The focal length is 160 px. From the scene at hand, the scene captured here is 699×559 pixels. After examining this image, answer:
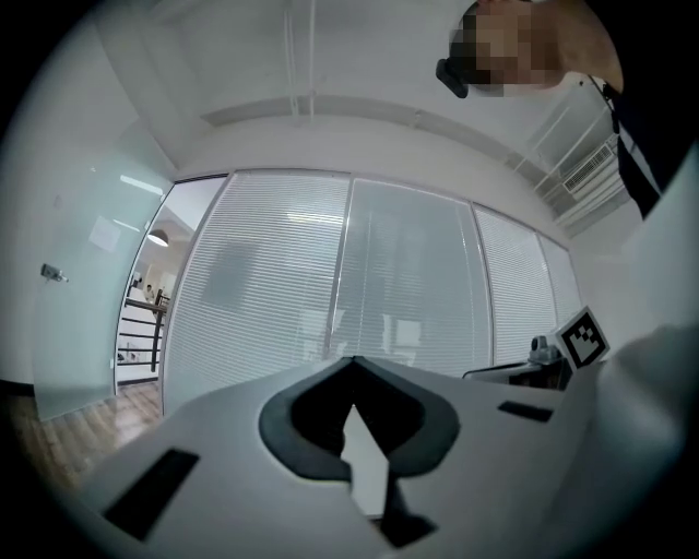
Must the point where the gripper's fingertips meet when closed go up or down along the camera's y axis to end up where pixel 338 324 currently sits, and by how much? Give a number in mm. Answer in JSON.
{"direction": "down", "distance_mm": 180}

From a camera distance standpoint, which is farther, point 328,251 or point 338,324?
point 328,251

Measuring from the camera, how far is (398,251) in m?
0.953

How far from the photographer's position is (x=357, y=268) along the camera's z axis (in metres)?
0.904

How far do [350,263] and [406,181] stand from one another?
2.585 ft

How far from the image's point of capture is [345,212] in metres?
0.994

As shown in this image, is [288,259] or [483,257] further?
[483,257]

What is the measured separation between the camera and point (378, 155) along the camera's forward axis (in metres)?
1.140

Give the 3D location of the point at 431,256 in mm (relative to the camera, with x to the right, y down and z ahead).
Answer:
(504, -143, 967)

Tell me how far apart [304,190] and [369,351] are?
1.065 meters

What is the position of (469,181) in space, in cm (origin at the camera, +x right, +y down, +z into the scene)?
(109.6, -90.8, 121.3)

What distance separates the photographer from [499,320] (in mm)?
882

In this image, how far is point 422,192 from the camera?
43.39 inches

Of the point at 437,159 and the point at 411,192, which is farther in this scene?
the point at 437,159

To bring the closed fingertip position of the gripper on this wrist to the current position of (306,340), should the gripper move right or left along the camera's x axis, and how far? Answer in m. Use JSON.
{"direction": "left", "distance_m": 0.230}

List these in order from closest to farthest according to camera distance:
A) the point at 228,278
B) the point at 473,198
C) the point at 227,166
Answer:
the point at 228,278
the point at 227,166
the point at 473,198

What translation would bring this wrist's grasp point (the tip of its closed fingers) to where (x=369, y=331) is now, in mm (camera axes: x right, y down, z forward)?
(86, 216, 709)

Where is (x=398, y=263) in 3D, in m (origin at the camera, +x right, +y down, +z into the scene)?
(0.270, -0.088, 0.932)

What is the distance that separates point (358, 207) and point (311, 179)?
0.405 metres

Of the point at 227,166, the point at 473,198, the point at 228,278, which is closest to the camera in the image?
the point at 228,278

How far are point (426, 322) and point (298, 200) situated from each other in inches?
42.34

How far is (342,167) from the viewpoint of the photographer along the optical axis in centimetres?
105.6

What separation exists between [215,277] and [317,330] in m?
0.648

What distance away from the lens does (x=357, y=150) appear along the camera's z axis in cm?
113.4

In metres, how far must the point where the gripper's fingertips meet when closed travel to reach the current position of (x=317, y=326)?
0.731

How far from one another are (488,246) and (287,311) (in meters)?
1.450

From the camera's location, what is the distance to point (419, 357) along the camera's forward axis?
0.801 metres
